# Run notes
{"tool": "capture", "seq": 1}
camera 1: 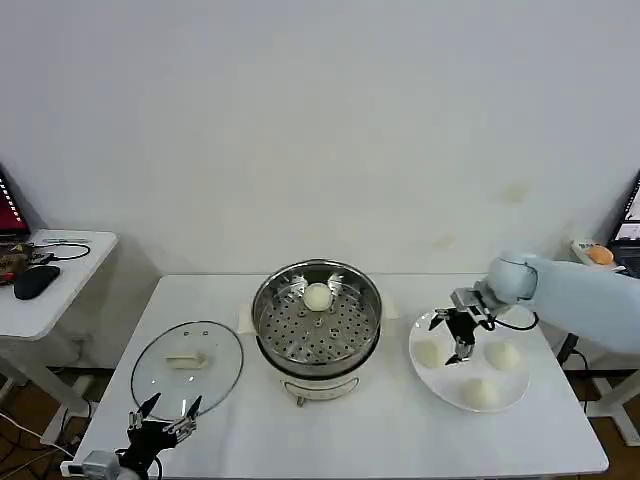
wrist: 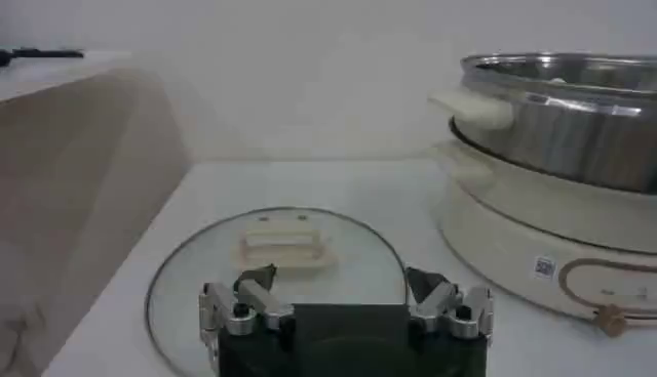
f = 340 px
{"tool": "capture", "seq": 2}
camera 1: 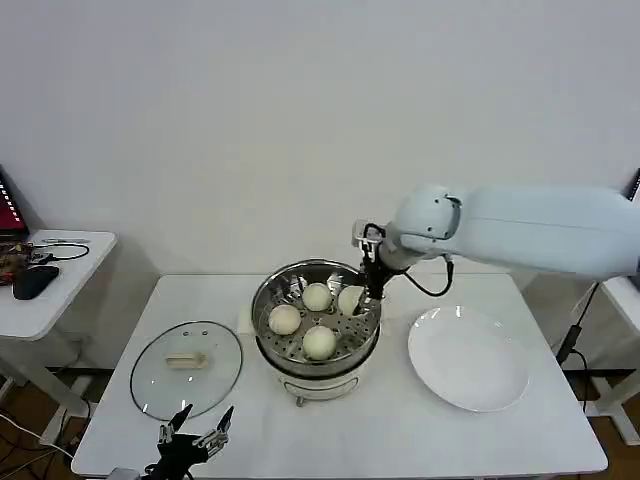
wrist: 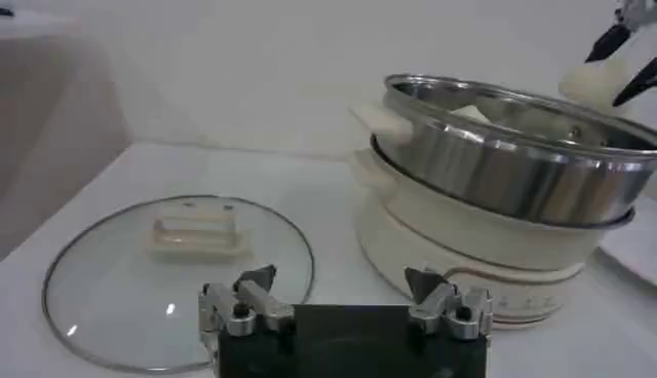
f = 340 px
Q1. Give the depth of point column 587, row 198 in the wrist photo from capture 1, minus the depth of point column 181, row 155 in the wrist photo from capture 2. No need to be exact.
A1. -37 centimeters

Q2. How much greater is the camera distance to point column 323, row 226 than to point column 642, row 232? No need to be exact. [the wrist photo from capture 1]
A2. approximately 20 centimeters

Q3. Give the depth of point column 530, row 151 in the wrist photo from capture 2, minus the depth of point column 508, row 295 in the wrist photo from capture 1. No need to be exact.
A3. -9 centimeters

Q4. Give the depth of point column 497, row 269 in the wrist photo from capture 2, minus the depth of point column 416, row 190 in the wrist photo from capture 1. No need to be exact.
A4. -24 centimeters

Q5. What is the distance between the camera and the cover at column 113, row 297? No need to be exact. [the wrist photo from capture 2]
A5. approximately 34 centimeters

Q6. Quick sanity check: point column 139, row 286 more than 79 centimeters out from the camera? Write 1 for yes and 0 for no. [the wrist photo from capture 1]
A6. 0

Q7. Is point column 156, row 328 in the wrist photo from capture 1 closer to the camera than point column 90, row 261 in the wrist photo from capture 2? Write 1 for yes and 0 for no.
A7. 1

